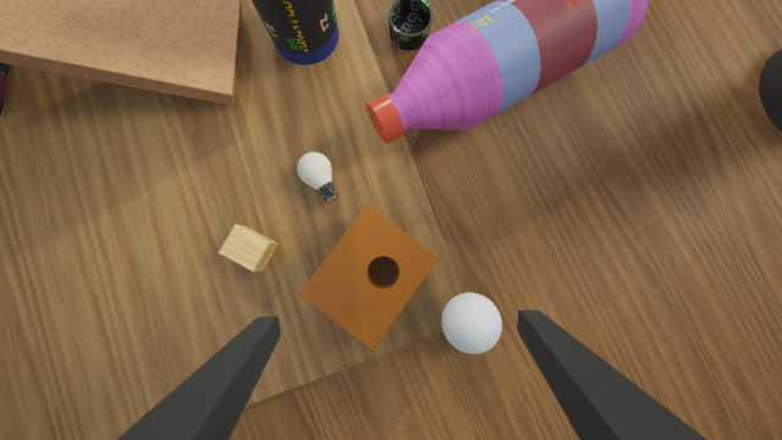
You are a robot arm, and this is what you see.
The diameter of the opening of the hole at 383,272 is 2.0 cm.
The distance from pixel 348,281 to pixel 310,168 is 8.4 cm.
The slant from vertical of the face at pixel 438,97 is 50 degrees.
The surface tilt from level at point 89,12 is 21 degrees.
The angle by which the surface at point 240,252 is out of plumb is 90 degrees.
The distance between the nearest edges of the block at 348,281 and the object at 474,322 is 2.6 cm.
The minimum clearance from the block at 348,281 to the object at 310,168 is 2.3 cm.
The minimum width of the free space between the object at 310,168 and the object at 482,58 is 4.1 cm.
